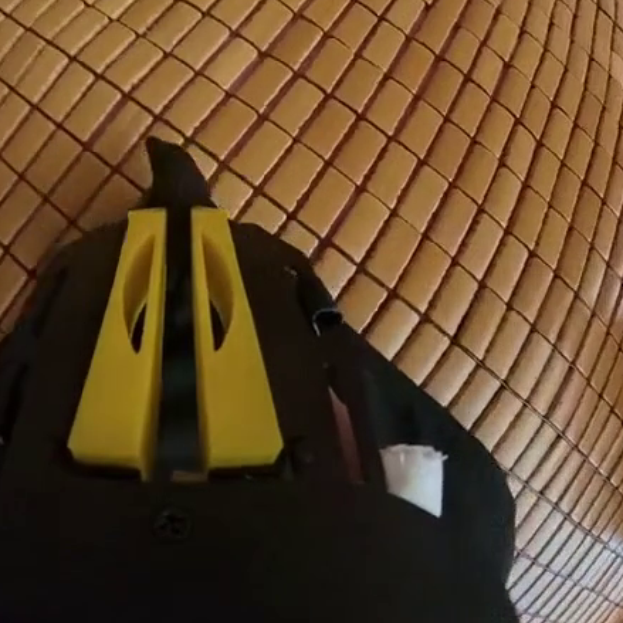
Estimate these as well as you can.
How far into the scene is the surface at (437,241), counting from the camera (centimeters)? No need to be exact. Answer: 25
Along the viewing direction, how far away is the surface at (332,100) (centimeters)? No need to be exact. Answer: 23
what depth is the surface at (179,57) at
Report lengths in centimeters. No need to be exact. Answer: 20
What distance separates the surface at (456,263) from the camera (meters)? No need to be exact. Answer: 0.25
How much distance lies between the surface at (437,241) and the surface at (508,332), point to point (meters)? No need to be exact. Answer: 0.08
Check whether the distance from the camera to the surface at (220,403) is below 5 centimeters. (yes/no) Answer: No.
